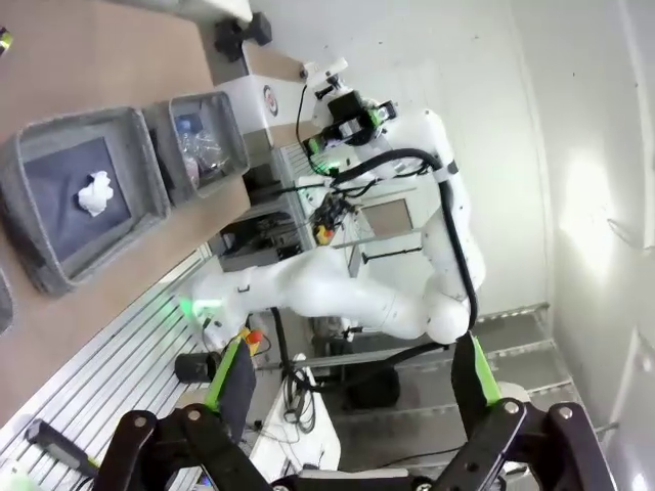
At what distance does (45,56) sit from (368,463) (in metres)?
3.318

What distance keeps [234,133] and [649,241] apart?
2.159 m

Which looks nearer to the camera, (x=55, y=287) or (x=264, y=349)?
(x=55, y=287)

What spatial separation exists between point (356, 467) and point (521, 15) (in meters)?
4.238

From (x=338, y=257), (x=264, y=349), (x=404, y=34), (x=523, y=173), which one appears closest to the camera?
(x=338, y=257)

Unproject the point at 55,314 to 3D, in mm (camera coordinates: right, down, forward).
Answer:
(-394, 91, 421)

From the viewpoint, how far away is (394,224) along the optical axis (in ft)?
9.257

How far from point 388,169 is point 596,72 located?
81.65 inches

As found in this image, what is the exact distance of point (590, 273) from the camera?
2519 millimetres

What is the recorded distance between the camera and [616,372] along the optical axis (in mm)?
2070

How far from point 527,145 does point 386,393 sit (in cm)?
265.3

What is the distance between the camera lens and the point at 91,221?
510 millimetres

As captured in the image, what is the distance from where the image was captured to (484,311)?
3.935m

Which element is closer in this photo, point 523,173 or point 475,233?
point 523,173

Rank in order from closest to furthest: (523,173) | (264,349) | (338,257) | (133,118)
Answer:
(133,118) → (338,257) → (264,349) → (523,173)

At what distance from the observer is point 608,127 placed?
1.779m

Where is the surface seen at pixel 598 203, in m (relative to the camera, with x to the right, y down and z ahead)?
(1.922, -0.345, 2.183)

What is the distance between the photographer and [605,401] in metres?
2.244

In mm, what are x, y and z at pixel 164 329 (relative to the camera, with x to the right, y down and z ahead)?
(-411, 194, 835)

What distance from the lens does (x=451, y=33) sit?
9.614ft

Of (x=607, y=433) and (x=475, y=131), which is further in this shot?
(x=475, y=131)

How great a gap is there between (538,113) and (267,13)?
2.822 meters

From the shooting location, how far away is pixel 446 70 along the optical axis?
3.080m
